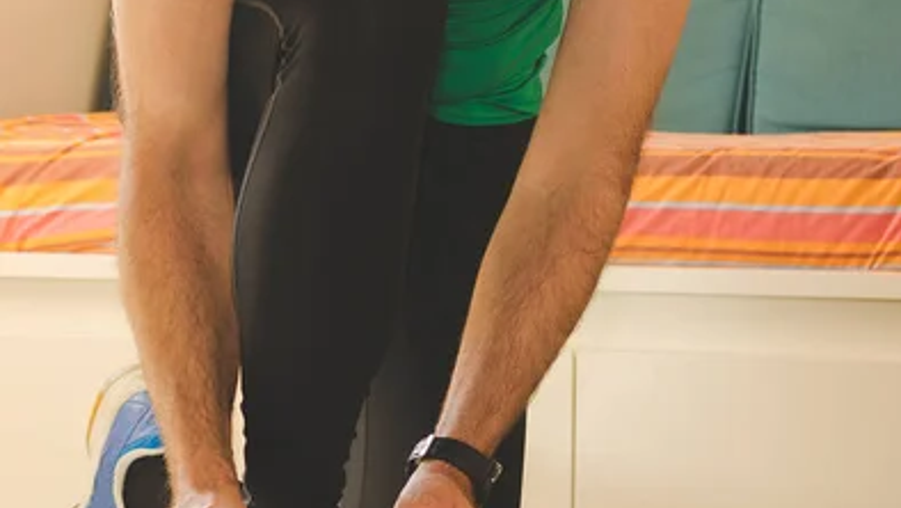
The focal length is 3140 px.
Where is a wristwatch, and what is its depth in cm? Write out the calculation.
Location: (460, 463)
Endpoints: (417, 445), (497, 479)
Span in pixels = √((497 − 417)² + (479 − 445)²) = 87 px
True span ≈ 6.6 cm
Depth = focal length × true span ÷ span in pixels = 3140 × 6.6 ÷ 87 = 238.2 cm
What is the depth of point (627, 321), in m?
3.447
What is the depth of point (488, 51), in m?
2.697
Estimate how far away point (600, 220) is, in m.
2.549
